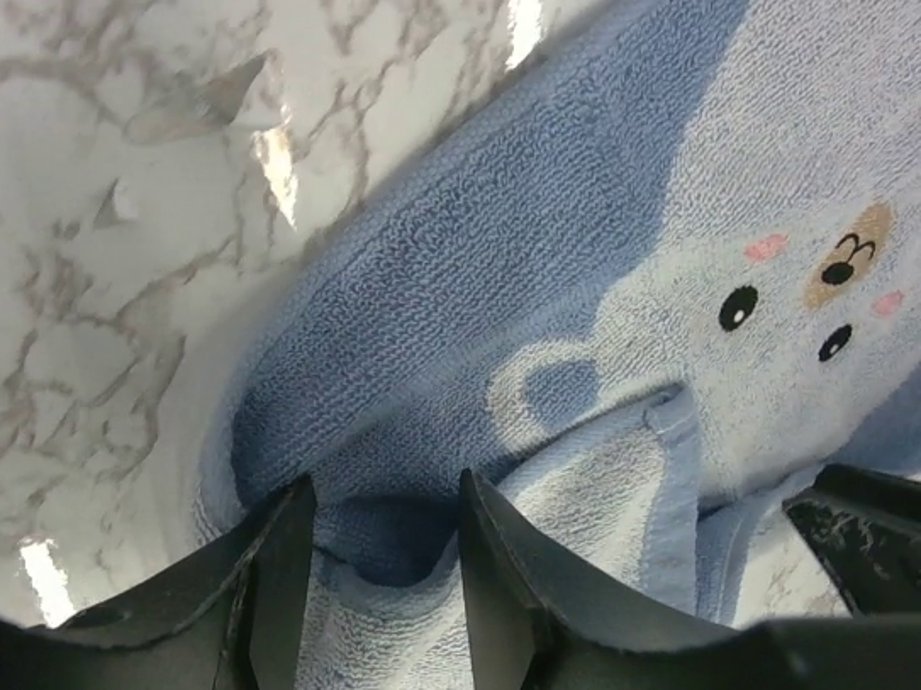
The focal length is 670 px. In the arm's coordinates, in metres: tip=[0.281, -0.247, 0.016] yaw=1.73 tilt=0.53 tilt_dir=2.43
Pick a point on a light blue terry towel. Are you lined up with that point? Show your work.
Light blue terry towel: pixel (633, 304)
Where the gripper would land: (373, 481)
Gap right in the picture ≈ 0.067 m
Gap up in the picture ≈ 0.033 m
Picture right, in the arm's axes = (cos(yaw), sin(yaw)) = (cos(1.73), sin(1.73)) = (-0.159, 0.987)
Picture up, in the arm's axes = (-sin(yaw), cos(yaw)) = (-0.987, -0.159)
Move = gap right * picture right + gap up * picture up = 0.067 * (-0.159, 0.987) + 0.033 * (-0.987, -0.159) = (-0.043, 0.061) m
Goal = tip + move = (0.281, -0.247) + (-0.043, 0.061) = (0.238, -0.186) m
Distance to move = sqrt((-0.043)^2 + 0.061^2) = 0.075 m
Lined up (within 0.02 m)? 0.075 >= 0.02, so no
